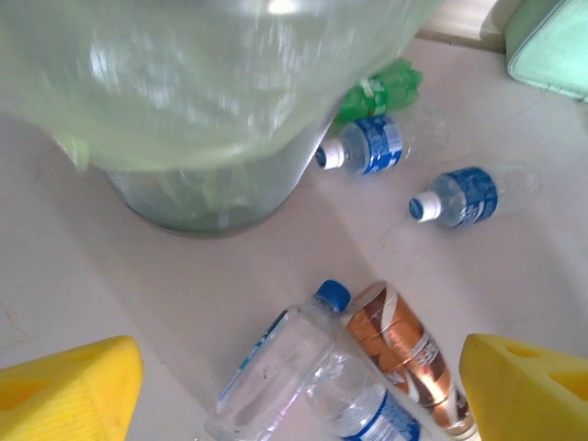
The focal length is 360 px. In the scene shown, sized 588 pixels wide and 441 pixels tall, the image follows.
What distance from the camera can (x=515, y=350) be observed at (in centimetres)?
8.0

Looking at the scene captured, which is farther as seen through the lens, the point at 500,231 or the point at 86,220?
the point at 500,231

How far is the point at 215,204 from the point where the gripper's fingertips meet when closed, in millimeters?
228

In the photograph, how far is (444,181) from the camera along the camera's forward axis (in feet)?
1.31

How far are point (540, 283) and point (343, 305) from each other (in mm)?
270

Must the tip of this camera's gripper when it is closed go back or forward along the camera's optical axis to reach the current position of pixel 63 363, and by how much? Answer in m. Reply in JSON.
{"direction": "back", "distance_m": 0.018}

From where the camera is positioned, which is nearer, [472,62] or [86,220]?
[86,220]

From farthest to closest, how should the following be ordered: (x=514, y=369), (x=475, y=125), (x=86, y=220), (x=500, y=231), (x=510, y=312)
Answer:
(x=475, y=125) > (x=500, y=231) > (x=510, y=312) > (x=86, y=220) > (x=514, y=369)

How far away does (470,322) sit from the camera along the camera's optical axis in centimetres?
39.2

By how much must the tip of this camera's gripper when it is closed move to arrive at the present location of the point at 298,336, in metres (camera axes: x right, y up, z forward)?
(0.001, -0.062, 0.208)

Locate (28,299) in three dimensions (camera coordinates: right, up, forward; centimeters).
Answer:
(-23.6, -7.0, 31.7)

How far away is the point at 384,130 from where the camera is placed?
0.39 m

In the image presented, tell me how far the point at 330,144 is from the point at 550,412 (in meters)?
0.35

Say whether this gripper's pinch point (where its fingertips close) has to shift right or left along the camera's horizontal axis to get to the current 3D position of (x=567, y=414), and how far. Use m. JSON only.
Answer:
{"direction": "right", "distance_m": 0.043}

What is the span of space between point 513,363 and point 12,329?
0.37m

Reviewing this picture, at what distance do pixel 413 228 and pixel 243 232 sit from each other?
0.20 meters

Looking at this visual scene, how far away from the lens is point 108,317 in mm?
324

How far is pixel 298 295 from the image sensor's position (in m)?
0.37

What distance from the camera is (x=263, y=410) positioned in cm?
28.0

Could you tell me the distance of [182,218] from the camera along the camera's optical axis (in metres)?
0.33

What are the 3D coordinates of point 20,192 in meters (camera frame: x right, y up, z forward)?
(-0.271, 0.027, 0.353)

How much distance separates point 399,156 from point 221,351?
27.9 cm

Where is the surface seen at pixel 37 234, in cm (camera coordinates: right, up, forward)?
(-24.5, -1.4, 34.0)

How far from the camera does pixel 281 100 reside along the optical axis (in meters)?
0.17

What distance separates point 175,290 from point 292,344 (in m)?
0.13

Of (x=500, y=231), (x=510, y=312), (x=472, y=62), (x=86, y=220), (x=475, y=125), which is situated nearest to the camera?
(x=86, y=220)

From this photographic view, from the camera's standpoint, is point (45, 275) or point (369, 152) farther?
point (369, 152)
